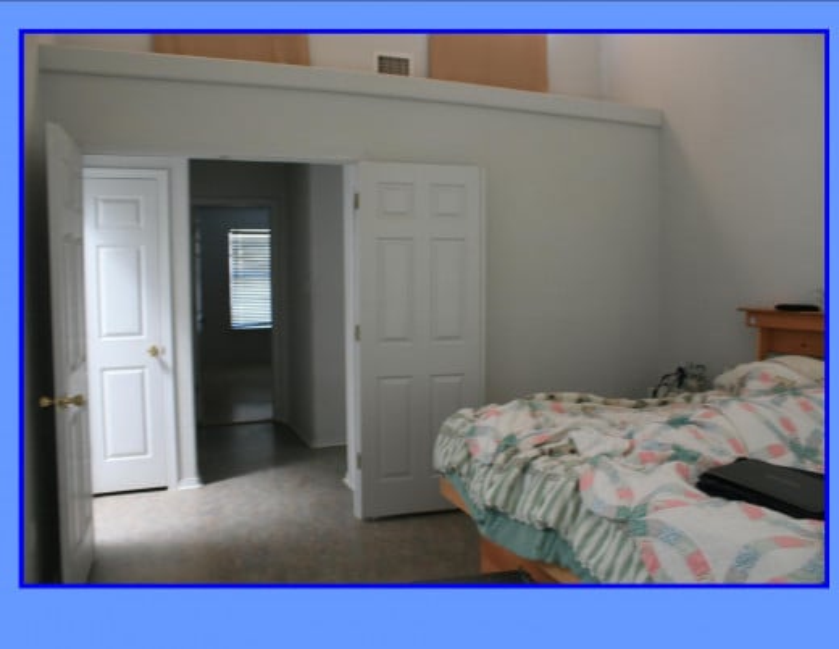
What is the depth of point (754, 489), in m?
1.94
